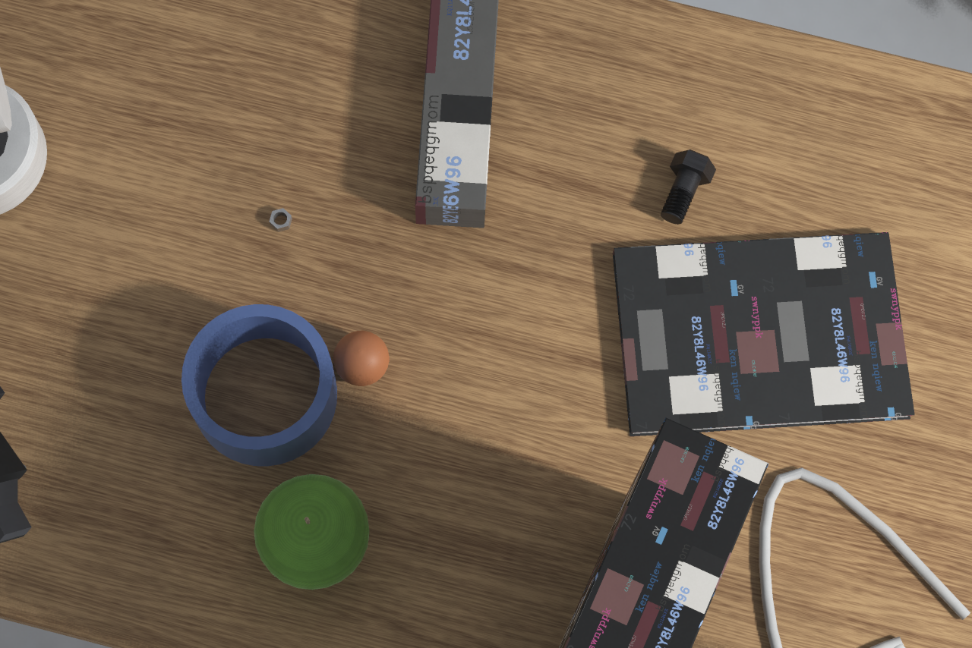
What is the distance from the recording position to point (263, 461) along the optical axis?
1085 millimetres

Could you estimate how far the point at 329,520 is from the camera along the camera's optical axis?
1027 millimetres

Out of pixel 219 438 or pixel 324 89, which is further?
pixel 324 89

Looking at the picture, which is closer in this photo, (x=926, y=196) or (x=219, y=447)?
(x=219, y=447)

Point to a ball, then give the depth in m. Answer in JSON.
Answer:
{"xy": [361, 358], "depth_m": 1.084}

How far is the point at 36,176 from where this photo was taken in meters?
1.136

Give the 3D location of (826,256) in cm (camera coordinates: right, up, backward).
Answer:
(22.1, 4.4, -113.4)

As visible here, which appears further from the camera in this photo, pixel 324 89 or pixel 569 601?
pixel 324 89

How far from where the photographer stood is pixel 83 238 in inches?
44.84

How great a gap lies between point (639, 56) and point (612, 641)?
46.6 centimetres

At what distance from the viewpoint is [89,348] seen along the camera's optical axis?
44.00 inches

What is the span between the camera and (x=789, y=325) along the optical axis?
1120mm

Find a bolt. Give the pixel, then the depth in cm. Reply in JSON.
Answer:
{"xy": [686, 183], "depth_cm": 113.7}

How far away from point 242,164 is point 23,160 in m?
0.140

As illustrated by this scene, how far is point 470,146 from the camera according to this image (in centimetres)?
112.5

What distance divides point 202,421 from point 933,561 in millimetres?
460

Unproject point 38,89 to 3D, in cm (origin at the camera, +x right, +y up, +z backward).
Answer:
(-29.9, 15.7, -116.8)

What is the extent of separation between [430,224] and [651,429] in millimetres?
198

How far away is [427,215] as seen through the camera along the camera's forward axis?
1130 mm
